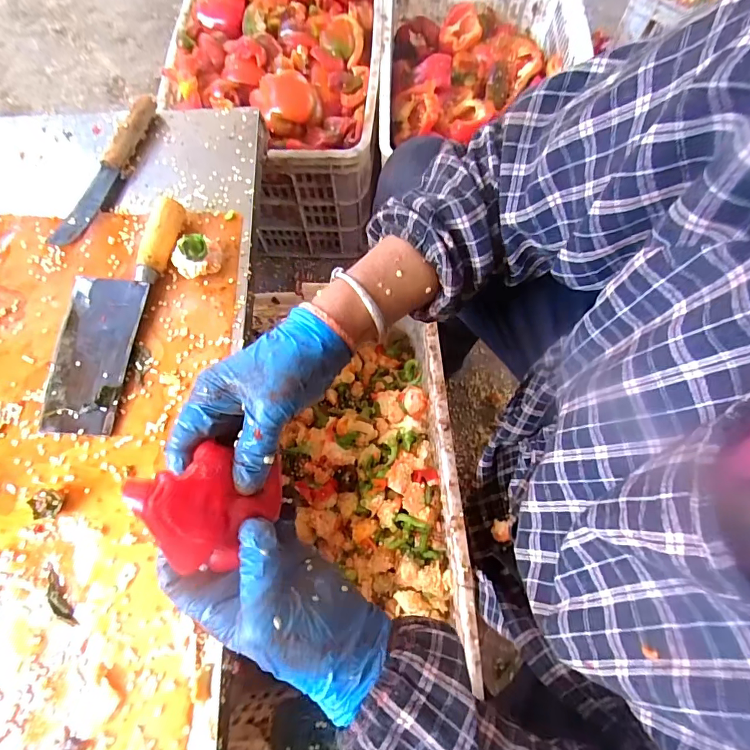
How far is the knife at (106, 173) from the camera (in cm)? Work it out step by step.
Edges: (154, 97), (62, 247)
Actual span across the line of sight ~ 21.5 cm
Span in pixels = sqrt((154 - 62)**2 + (247 - 97)**2) = 176 px
Focal length ~ 440 px
Depth = focal length * actual span / span in pixels = 440 * 21.5 / 176 = 53.8 cm
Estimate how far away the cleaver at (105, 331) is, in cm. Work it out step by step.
Edges: (162, 196), (76, 435)
Actual span across the line of sight ~ 26.8 cm
Span in pixels = sqrt((162 - 76)**2 + (435 - 196)**2) = 254 px
Depth = focal length * actual span / span in pixels = 440 * 26.8 / 254 = 46.4 cm
